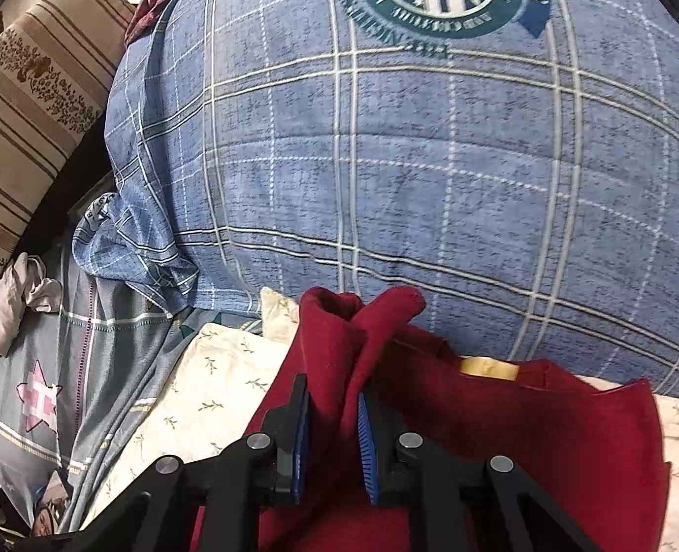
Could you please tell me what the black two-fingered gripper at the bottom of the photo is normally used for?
It is normally used for grasping and holding objects.
What is the distance between the camera and the blue checked quilt at column 422, row 163?
195 mm
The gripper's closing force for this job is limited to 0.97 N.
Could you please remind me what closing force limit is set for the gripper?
The gripper's closing force limit is 0.97 N.
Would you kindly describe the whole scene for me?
A black gripper with blue pads is holding up a fold of dark red fabric. The red fabric lies on a cream cloth with a small leafy print, in front of a large blue checked fabric. More patterned fabrics and a crumpled pale cloth can be seen on the left.
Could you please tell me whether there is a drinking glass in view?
No, there is no drinking glass in view.
Depth-wise, which is further back, the yellow neck label at column 490, row 366 or point column 150, row 265?
point column 150, row 265
